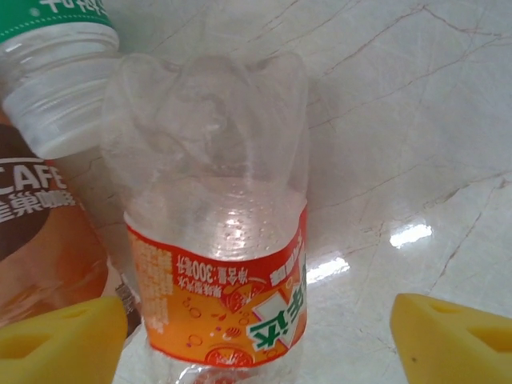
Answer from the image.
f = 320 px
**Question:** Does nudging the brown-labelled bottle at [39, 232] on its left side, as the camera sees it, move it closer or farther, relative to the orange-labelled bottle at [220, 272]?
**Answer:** closer

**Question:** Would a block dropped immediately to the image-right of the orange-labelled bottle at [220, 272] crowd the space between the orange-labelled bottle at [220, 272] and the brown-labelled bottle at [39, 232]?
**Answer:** no

